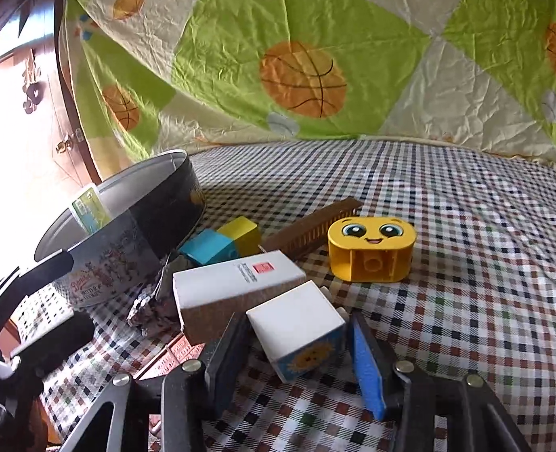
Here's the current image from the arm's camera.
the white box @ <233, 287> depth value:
0.130 meters
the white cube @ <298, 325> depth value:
0.104 meters
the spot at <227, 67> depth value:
0.413 meters
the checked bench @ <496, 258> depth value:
0.147 meters
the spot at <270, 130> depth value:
0.499 meters
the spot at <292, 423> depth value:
0.093 meters
